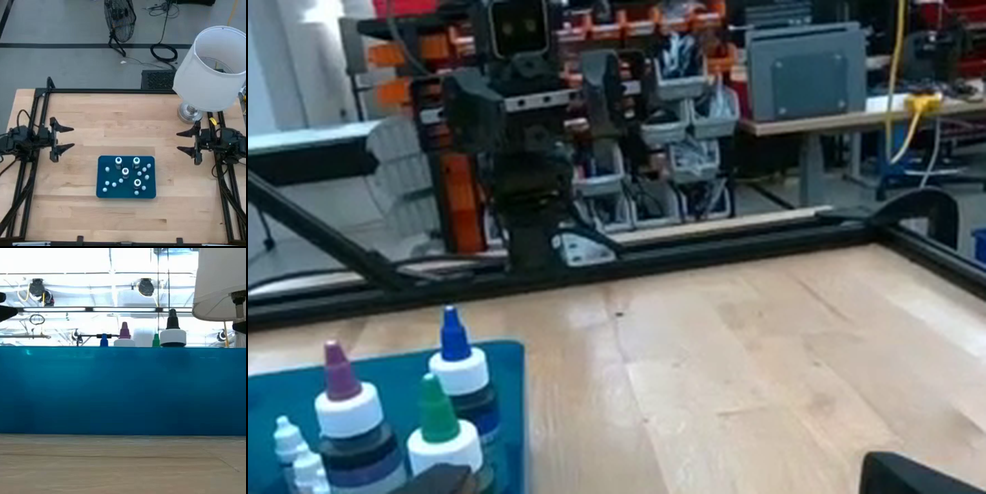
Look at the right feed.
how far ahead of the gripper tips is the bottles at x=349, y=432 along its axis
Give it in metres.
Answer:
0.187
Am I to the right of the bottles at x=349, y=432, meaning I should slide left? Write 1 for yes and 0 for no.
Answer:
1
